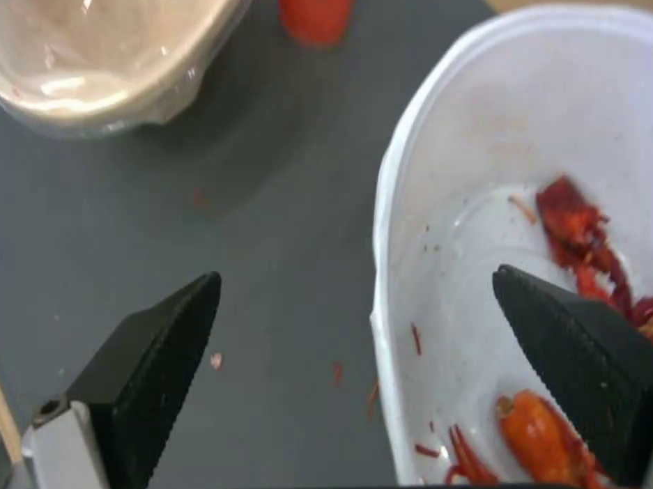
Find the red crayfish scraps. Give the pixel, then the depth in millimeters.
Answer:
(586, 250), 206 millimeters

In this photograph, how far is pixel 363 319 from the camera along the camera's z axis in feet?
0.65

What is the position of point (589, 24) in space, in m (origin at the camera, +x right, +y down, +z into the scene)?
(0.130, -0.082, 0.165)

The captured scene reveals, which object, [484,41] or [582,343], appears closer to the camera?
[582,343]

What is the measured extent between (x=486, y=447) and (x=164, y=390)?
0.17 m

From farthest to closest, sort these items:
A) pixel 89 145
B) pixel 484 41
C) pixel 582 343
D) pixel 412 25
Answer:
pixel 412 25 → pixel 89 145 → pixel 484 41 → pixel 582 343

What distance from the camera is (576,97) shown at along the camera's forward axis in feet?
0.62

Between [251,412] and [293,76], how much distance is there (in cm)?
17.3

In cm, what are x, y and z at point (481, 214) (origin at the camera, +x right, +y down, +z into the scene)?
(10.5, -1.5, 22.7)

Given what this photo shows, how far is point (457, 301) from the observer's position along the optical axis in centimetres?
20.7

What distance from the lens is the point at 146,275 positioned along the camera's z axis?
0.19 metres

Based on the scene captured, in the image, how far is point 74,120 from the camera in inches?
5.93

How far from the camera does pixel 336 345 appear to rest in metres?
0.19

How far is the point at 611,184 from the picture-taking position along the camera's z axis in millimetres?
210

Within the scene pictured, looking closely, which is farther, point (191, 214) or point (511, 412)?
point (191, 214)

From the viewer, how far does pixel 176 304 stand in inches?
3.77

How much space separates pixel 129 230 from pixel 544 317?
0.21 m

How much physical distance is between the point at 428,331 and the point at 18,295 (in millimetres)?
228
